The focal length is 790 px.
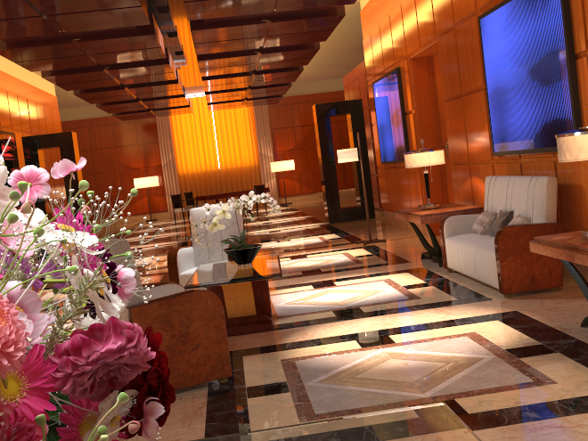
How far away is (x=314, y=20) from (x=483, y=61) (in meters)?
3.57

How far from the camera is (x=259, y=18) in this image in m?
10.9

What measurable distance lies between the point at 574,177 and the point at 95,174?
22714 mm

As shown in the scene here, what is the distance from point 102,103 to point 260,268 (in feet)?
45.9

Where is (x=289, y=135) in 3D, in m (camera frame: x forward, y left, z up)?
(27.76, 0.14, 2.98)

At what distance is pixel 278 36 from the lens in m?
12.1

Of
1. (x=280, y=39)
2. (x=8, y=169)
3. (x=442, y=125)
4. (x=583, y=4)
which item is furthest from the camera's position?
(x=8, y=169)

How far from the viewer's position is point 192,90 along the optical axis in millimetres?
26154

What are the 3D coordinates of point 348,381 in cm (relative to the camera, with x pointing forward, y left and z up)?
(456, -32, -93)

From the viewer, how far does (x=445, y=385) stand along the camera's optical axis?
14.0ft

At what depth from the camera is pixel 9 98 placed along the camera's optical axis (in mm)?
15830

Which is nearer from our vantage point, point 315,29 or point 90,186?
point 315,29

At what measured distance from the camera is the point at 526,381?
13.6 feet

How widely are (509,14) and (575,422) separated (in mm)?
4799

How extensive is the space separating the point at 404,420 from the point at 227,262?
18.2 ft

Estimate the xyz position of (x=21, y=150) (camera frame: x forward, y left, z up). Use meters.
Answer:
(16.33, 5.61, 1.45)

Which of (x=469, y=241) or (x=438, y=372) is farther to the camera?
(x=469, y=241)

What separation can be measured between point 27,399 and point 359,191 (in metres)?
15.8

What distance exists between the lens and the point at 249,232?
1661 cm

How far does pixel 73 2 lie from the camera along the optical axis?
838cm

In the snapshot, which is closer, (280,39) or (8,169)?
(280,39)

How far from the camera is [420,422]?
1.54 meters

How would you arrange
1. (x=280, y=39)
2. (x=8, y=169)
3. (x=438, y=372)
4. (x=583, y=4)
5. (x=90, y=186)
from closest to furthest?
(x=438, y=372)
(x=583, y=4)
(x=280, y=39)
(x=8, y=169)
(x=90, y=186)
